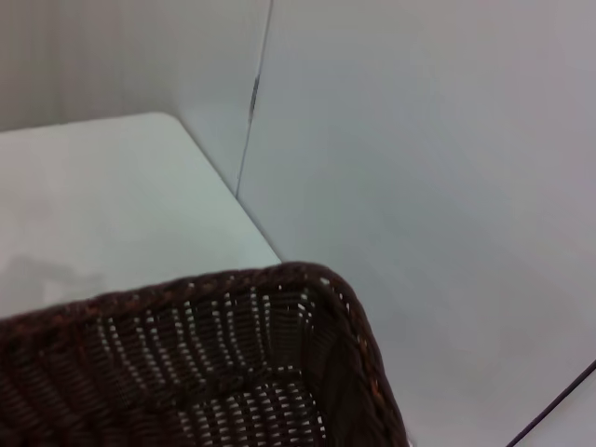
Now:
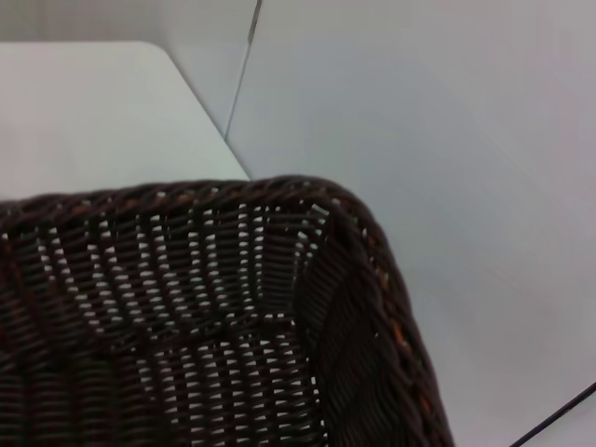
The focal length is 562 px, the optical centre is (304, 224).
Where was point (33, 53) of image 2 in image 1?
[62, 135]
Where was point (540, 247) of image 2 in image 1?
[497, 294]
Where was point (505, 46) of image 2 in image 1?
[454, 135]
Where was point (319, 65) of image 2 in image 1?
[311, 139]
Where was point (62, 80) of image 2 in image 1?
[90, 157]
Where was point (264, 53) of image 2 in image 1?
[264, 126]
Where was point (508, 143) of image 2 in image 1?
[465, 211]
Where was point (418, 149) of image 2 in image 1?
[396, 212]
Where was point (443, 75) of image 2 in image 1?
[410, 155]
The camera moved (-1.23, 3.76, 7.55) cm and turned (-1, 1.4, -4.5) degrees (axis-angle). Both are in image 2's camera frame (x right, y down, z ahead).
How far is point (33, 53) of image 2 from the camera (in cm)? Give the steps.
In image 1: (62, 135)
Lens distortion: small
Corrected for the turn = (62, 135) rotated by (1, -1.4, 4.5) degrees = (53, 104)
Shift in y = 104 - 53 = 51 px
Pixels from centre = 104 - 224 = -120 px
Depth = (focal length * move down - pixels from centre * move ahead) / shift = (562 * 3.76 - (-120) * 7.55) / 51 = (2113.12 - (-906)) / 51 = 3019.12 / 51 = 59.2 cm
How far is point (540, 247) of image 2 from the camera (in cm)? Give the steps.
In image 1: (497, 294)
Lens distortion: small
Corrected for the turn = (497, 294) rotated by (1, -1.4, 4.5) degrees = (476, 298)
Shift in x = 476 - 540 = -64 px
Pixels from centre = 476 - 304 = 172 px
Depth = (focal length * move right - pixels from centre * move ahead) / shift = (562 * (-1.23) - 172 * 7.55) / (-64) = (-691.26 - 1298.6) / (-64) = -1989.86 / (-64) = 31.1 cm
